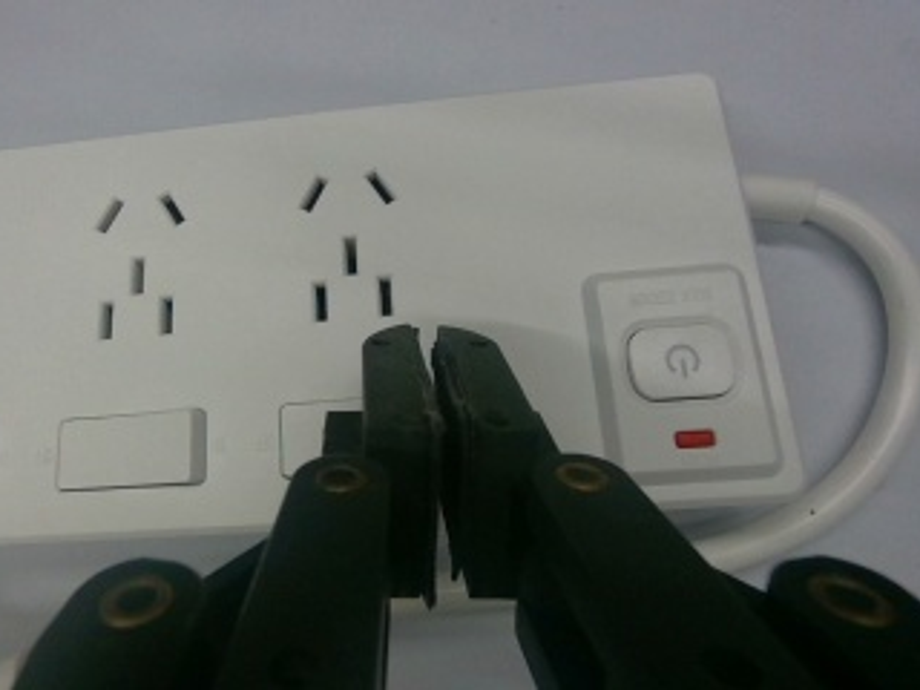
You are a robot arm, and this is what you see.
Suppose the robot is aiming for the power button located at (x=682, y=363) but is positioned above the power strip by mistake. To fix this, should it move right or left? Right.
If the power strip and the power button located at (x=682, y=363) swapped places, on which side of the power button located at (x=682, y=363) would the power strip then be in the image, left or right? Right.
